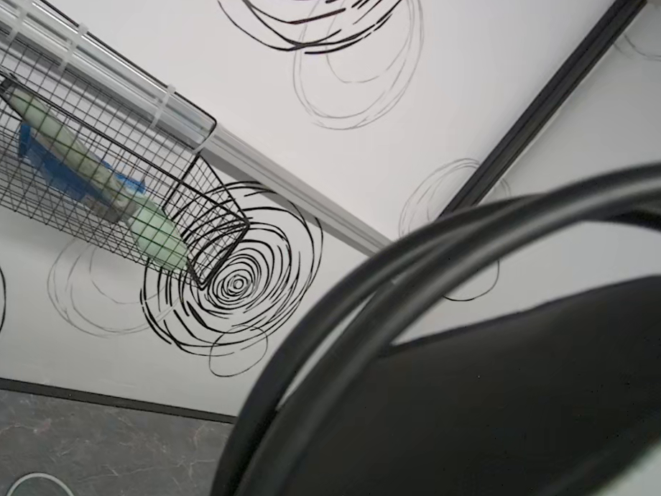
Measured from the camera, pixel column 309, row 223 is 31.1 in away.
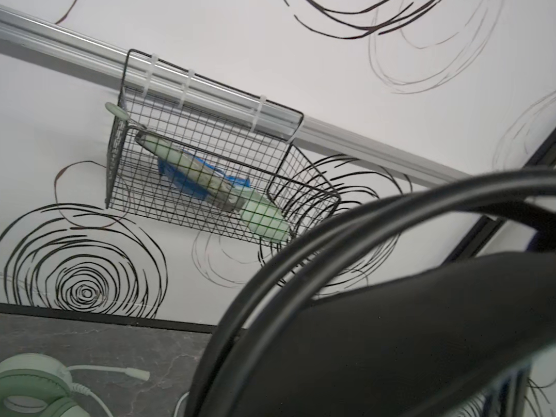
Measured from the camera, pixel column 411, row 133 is 26.5 in away.
